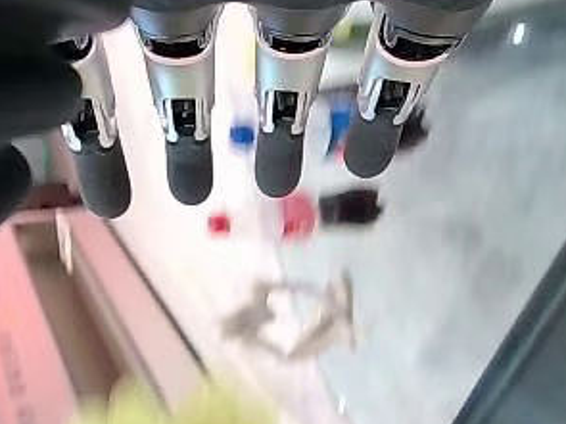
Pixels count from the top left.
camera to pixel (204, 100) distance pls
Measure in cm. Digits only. 16.0
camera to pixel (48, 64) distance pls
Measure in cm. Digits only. 6.7
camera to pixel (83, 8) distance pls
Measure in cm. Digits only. 6.7
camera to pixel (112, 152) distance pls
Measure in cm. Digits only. 16.5
